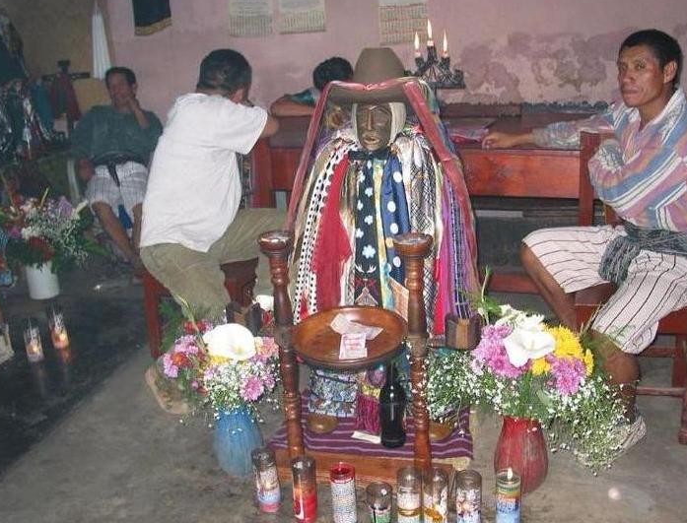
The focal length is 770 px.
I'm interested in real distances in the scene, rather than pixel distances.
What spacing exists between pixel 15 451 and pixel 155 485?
3.13ft

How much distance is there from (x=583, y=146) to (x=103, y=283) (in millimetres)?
4373

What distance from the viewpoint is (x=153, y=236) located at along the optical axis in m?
4.60

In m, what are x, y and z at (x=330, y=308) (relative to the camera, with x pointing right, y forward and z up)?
(-0.06, 3.60, -0.22)

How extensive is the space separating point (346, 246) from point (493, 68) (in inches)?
152

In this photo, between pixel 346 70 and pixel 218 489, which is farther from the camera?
pixel 346 70

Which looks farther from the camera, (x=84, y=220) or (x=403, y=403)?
(x=84, y=220)

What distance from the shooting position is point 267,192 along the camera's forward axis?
4936mm

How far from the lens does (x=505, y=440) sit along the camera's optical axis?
3.53m

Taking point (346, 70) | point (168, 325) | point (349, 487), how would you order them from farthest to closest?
point (346, 70)
point (168, 325)
point (349, 487)

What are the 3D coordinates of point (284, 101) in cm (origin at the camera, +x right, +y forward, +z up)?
(-40, 523, 108)

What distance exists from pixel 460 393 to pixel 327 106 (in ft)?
5.25

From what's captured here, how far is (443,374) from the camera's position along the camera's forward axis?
3615mm

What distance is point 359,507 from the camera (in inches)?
139

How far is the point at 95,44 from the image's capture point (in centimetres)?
793

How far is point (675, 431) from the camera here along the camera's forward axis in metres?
4.05

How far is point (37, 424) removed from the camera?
14.8 ft

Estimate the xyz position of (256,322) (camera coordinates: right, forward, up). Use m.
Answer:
(-0.41, 3.63, -0.29)

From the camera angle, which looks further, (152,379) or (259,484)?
(152,379)

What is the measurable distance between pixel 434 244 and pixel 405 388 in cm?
78

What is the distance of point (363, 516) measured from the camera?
3461 mm

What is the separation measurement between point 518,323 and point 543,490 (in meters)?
0.88

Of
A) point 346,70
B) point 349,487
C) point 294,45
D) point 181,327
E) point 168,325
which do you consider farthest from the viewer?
point 294,45
